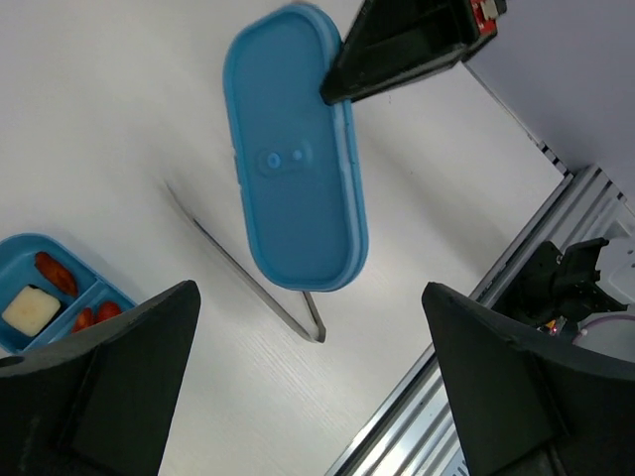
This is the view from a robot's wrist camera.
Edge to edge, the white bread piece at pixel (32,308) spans 41 millimetres.
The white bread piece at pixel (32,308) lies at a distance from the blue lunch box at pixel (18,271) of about 53 millimetres.
